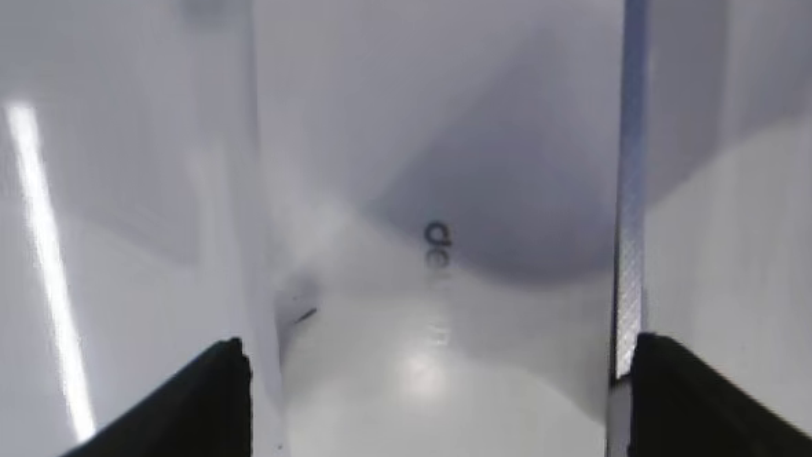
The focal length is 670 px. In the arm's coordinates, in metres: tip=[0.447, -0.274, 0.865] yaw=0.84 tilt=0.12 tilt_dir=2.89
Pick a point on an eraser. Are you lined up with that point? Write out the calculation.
Eraser: at (441, 236)
Going straight down, the gripper lands at: (437, 374)
Offset right in the image ≈ 0.000 m
Offset up in the image ≈ 0.027 m
Image right, in the arm's axes = (cos(yaw), sin(yaw)) = (cos(0.84), sin(0.84)) = (0.667, 0.745)
Image up, in the arm's axes = (-sin(yaw), cos(yaw)) = (-0.745, 0.667)
Move = offset right · image right + offset up · image up = 0.000 · (0.667, 0.745) + 0.027 · (-0.745, 0.667) = (-0.020, 0.018) m
Goal = tip + move = (0.447, -0.274) + (-0.020, 0.018) = (0.427, -0.256) m
Length of the move = √((-0.020)² + 0.018²) = 0.027 m
Lined up (within 0.02 m)? 0.027 ≥ 0.02, so no
